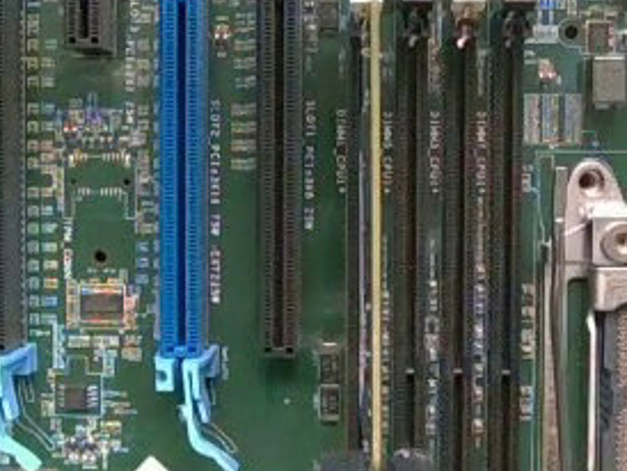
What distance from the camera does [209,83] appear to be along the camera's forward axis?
19.6cm

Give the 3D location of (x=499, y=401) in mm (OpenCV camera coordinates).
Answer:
(40, 36, 197)

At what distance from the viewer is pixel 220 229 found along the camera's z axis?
19.8 cm

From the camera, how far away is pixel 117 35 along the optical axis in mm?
195

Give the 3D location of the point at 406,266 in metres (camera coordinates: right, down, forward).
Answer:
(0.020, 0.006, 0.195)

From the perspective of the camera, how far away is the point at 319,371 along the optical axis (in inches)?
7.88

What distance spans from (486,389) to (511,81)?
0.067 metres

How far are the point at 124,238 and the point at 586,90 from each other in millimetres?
106

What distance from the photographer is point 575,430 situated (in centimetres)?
19.8

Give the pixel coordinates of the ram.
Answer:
(378, 213)

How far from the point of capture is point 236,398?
0.201 meters

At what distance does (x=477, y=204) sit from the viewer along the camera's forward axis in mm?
194

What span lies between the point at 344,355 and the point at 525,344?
39 millimetres

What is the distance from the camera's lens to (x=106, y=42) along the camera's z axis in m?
0.189

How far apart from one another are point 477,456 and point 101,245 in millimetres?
94
